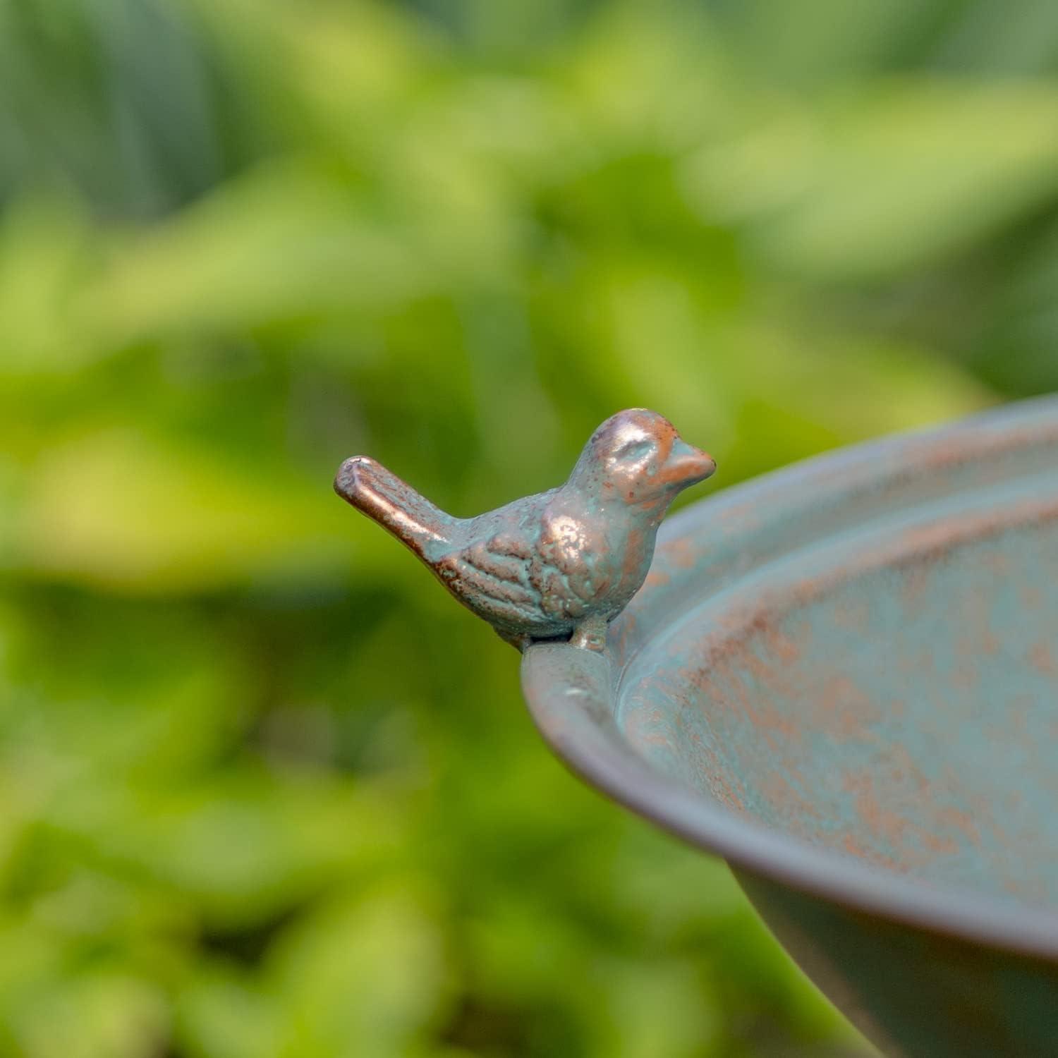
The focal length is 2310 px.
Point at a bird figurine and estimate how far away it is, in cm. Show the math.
Location: (547, 532)
Edge pixels: (417, 554), (712, 472)
Apparent size = √((712 - 417)² + (554 - 472)²) = 306 px
Physical size ≈ 5.9 cm
Depth = focal length · physical size / apparent size = 2310 · 5.9 / 306 = 44.5 cm
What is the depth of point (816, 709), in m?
0.44
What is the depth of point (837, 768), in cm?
43.6
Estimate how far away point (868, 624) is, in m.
0.45
